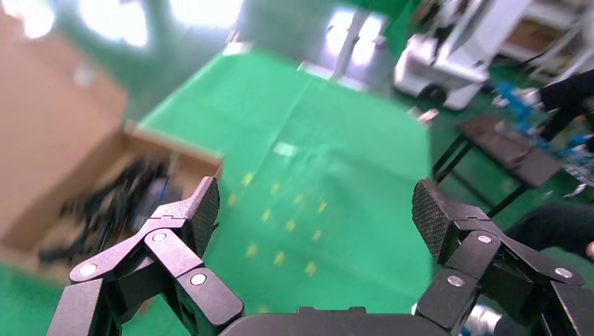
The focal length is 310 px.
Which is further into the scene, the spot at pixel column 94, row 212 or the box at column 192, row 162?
the box at column 192, row 162

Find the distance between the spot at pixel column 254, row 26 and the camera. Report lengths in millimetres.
2501 millimetres

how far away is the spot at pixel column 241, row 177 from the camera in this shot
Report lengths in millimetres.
548 millimetres

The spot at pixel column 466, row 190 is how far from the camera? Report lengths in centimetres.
177.9 centimetres

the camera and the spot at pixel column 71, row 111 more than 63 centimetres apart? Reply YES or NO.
NO

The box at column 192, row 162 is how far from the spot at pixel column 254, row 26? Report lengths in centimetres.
232.3 centimetres

